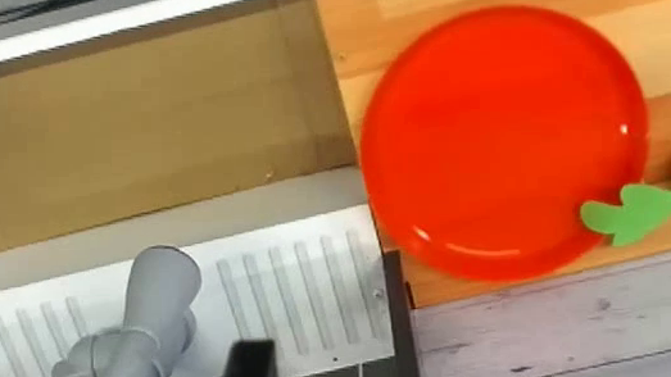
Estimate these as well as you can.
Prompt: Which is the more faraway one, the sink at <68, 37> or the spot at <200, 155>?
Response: spot at <200, 155>

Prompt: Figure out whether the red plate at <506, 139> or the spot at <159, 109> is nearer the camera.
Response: red plate at <506, 139>

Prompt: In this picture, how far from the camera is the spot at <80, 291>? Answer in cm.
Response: 64.7

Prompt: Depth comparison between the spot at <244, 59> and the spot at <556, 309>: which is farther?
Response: spot at <244, 59>

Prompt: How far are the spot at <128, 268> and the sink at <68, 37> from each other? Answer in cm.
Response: 15.5

